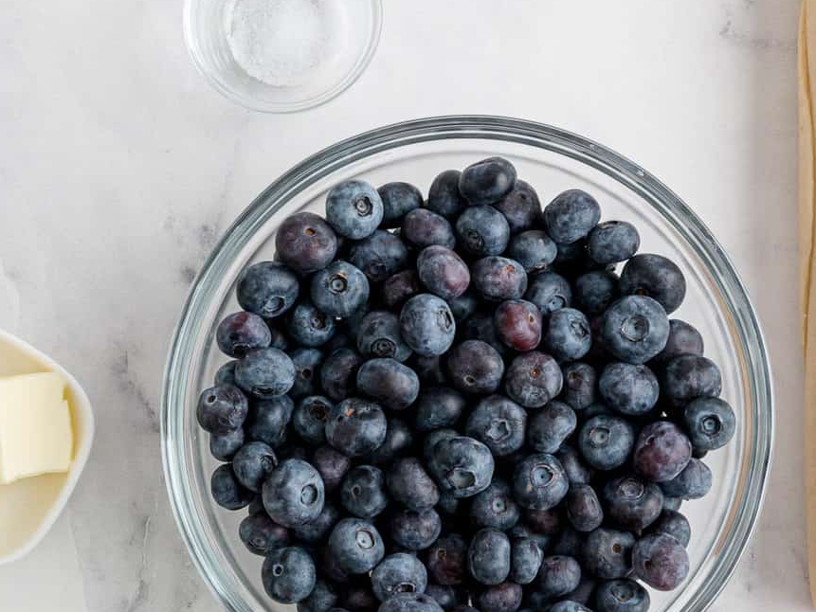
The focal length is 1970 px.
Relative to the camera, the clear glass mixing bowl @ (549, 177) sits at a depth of 61 centimetres.
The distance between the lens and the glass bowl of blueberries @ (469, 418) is 55 centimetres.
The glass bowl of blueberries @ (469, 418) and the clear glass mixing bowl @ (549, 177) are 10 centimetres apart.
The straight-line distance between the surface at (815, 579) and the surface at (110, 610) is 22 centimetres.
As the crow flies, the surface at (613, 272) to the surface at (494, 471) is 7 centimetres.
